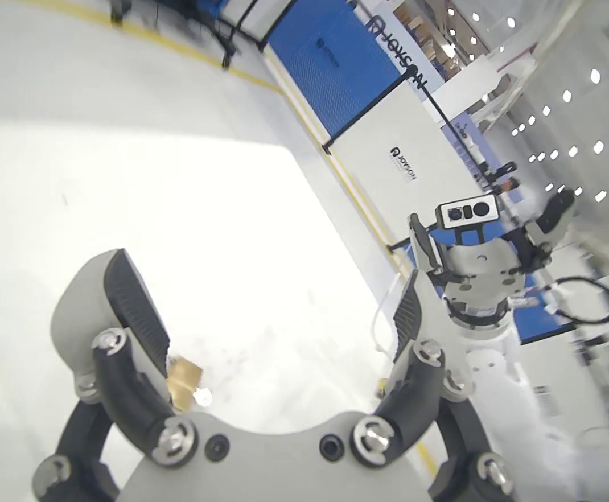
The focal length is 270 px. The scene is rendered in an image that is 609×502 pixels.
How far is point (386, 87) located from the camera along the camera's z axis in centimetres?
270.6

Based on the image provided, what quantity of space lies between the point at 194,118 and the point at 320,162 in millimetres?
1504

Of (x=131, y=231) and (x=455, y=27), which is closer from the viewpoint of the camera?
(x=131, y=231)

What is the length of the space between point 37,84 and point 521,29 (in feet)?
21.643

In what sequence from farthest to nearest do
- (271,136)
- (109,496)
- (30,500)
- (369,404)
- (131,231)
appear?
1. (271,136)
2. (369,404)
3. (131,231)
4. (30,500)
5. (109,496)

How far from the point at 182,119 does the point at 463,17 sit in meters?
6.455

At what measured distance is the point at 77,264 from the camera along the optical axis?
23.7 cm

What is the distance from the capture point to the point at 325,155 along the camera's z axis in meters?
3.073

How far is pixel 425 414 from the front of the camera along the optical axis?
7.0 centimetres

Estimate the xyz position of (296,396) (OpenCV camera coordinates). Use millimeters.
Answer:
(-10, 209, 379)

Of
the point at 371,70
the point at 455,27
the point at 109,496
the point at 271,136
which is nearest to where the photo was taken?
the point at 109,496

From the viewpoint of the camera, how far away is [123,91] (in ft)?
4.185

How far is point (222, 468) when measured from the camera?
0.053 metres

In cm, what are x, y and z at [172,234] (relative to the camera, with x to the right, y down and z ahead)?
(-16.9, -2.1, 33.6)

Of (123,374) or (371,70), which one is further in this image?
(371,70)

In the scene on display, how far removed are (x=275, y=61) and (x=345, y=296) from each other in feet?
10.960

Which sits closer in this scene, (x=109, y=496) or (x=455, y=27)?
(x=109, y=496)

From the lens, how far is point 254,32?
2.855m

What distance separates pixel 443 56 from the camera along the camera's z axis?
18.284 ft

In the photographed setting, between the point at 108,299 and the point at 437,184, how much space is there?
120.80 inches

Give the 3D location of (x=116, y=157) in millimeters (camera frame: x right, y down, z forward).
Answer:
(-236, -118, 320)

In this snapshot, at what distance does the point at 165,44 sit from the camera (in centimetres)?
172.6

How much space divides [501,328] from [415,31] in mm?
7237
